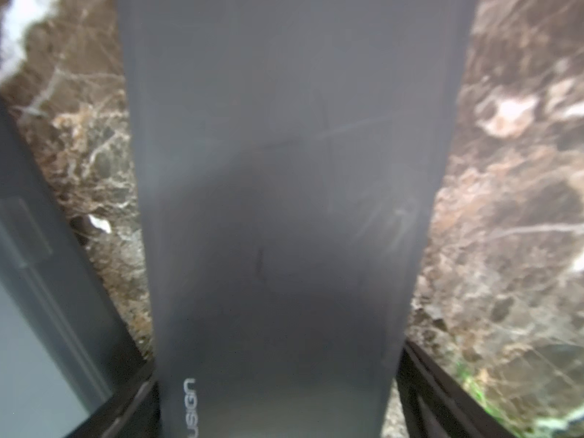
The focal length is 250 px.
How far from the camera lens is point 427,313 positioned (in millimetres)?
95

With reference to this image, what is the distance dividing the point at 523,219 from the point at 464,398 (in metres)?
0.06

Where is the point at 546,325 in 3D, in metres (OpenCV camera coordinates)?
(0.097, 0.038, 0.097)

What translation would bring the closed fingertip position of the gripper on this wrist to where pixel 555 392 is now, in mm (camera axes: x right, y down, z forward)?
(112, 16, 10)

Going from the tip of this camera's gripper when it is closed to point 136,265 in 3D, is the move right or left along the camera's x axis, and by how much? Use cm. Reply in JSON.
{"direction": "left", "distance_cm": 5.5}

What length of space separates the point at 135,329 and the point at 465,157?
13.2 centimetres

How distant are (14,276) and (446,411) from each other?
135 mm

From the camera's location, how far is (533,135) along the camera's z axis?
7.8cm

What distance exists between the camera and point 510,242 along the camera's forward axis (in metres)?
0.09

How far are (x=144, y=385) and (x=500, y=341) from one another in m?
0.13

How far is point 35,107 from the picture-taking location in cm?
7.4

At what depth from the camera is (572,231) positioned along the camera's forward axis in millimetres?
87

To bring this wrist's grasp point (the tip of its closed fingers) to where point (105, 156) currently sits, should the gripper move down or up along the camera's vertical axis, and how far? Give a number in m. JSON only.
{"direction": "up", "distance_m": 0.070}

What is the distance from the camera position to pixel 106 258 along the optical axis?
0.286 feet

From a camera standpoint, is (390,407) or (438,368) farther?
(390,407)

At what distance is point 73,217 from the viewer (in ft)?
0.27

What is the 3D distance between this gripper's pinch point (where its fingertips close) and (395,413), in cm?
5.6

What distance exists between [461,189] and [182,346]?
0.10 m

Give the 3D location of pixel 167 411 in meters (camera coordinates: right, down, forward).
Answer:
(-0.041, 0.058, 0.078)

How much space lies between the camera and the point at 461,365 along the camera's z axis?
0.10 meters

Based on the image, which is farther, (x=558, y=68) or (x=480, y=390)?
(x=480, y=390)

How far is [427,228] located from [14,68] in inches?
5.27

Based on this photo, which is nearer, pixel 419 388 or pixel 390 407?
pixel 419 388

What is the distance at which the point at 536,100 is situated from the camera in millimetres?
76

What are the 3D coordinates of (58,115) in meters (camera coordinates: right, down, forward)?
(-0.073, -0.030, 0.074)
